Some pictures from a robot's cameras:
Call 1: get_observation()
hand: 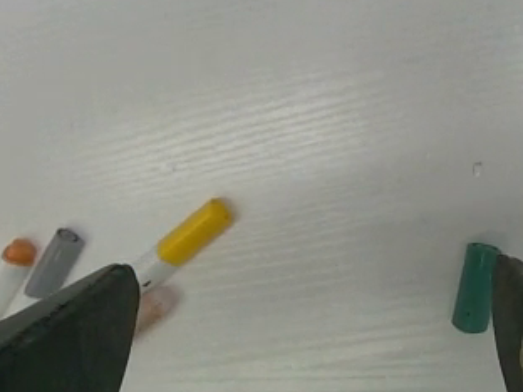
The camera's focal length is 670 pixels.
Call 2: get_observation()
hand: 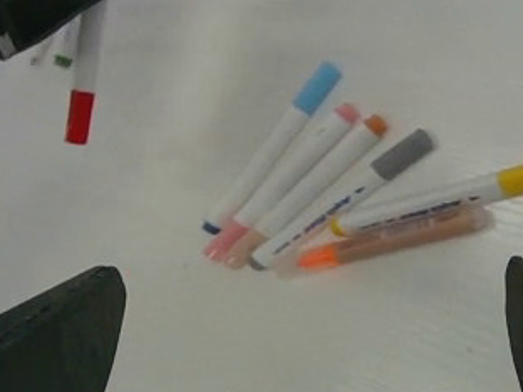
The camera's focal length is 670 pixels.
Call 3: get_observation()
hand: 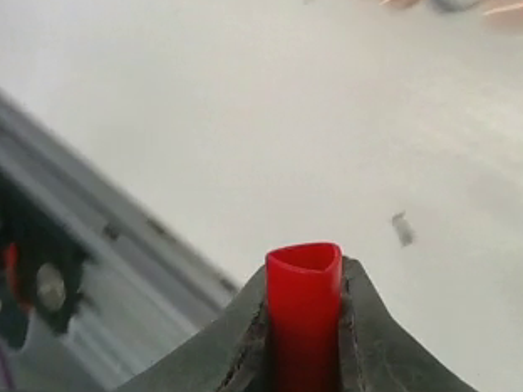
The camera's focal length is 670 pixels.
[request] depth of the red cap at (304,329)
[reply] 11.0 cm
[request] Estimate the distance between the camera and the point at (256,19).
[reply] 26.7 cm
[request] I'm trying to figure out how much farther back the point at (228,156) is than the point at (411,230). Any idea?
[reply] 6.5 cm
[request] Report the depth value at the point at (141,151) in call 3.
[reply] 34.5 cm
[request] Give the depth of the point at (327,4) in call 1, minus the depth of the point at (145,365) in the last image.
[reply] -14.3 cm
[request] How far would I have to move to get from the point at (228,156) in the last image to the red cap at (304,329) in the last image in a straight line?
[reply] 19.1 cm
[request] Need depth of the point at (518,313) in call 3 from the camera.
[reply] 20.6 cm
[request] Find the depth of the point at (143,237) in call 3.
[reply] 35.9 cm
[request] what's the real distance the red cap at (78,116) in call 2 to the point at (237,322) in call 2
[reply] 14.4 cm
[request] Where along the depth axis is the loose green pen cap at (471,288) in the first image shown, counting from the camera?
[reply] 22.5 cm
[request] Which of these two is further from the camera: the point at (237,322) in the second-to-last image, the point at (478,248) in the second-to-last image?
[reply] the point at (237,322) in the second-to-last image
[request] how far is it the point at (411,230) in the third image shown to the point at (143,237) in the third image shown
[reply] 17.2 cm
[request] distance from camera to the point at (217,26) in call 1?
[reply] 25.7 cm
